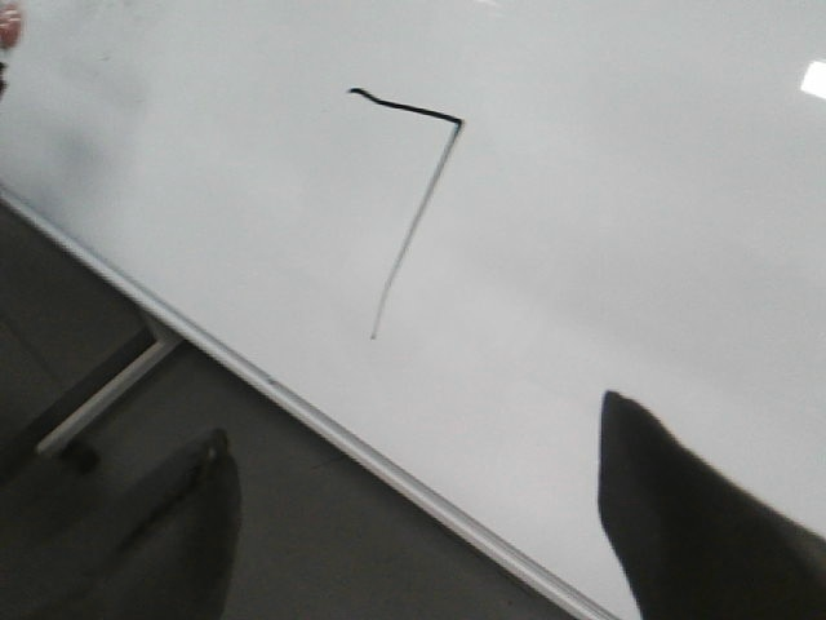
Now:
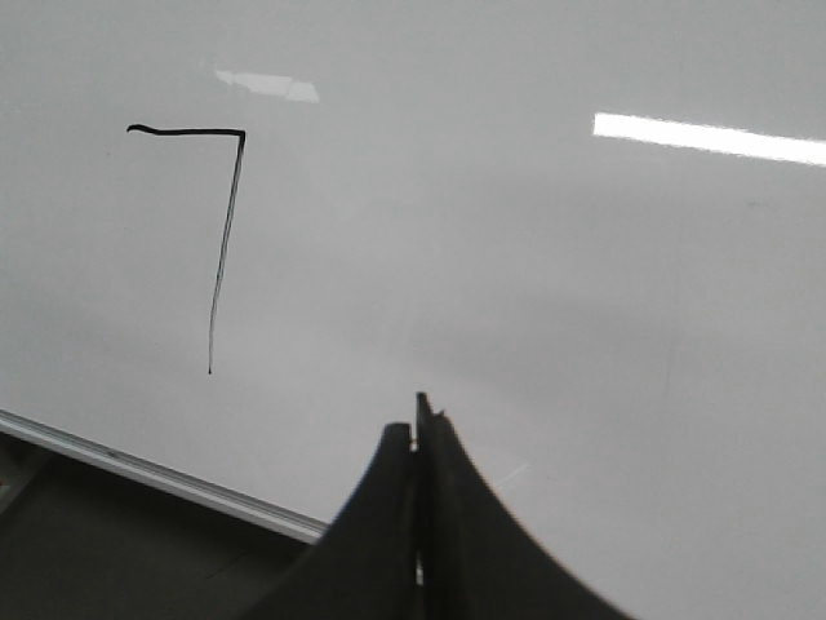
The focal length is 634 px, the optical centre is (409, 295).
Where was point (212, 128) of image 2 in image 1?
[432, 110]
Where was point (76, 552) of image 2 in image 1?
[206, 411]
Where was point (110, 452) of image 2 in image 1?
[269, 377]
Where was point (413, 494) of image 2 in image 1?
on the gripper
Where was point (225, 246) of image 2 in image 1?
[415, 227]
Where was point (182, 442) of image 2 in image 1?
[334, 389]
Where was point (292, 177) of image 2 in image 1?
[500, 179]
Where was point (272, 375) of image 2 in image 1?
[432, 359]
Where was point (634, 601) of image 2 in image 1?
out of view
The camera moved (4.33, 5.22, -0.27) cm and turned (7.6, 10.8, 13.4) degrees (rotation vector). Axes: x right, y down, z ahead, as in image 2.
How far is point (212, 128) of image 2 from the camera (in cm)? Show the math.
Match in image 1: (432, 110)
Lens distortion: small
Corrected for the turn = (432, 110) rotated by (-7.6, -10.8, -13.4) degrees = (280, 209)
Parallax in y = 209 - 128 = 81 px
Pixels from centre = 209 - 295 = -86 px
Depth = (focal length · move down - pixels from centre · move ahead) / parallax = (634 · 5.22 - (-86) · (-0.27)) / 81 = (3309.48 - 23.22) / 81 = 3286.26 / 81 = 40.6 cm
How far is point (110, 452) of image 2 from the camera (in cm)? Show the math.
Match in image 1: (269, 377)
Lens distortion: small
Corrected for the turn = (269, 377) rotated by (-7.6, -10.8, -13.4) degrees = (167, 520)
Parallax in y = 520 - 452 = 68 px
Pixels from centre = 520 - 295 = 225 px
Depth = (focal length · move down - pixels from centre · move ahead) / parallax = (634 · 5.22 - 225 · (-0.27)) / 68 = (3309.48 - (-60.75)) / 68 = 3370.23 / 68 = 49.6 cm
